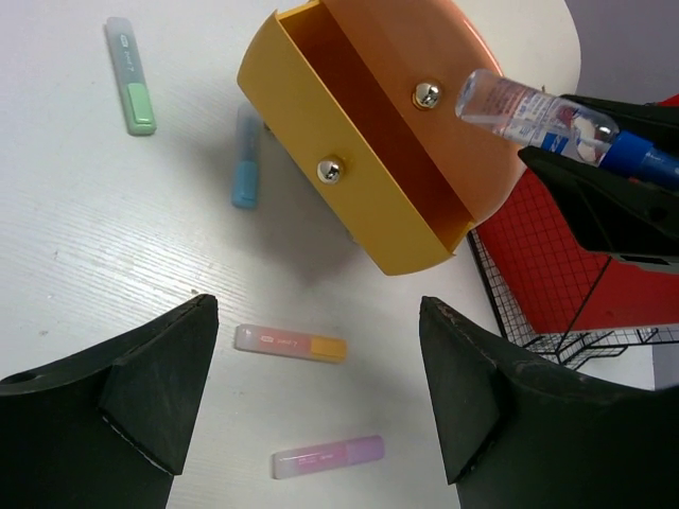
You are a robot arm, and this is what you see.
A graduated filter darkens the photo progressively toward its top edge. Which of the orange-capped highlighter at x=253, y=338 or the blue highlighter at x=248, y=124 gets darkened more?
the blue highlighter
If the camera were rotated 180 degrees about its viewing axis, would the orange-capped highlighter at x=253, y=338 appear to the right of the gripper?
yes
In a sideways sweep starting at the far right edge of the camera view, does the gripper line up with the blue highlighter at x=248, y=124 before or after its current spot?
after
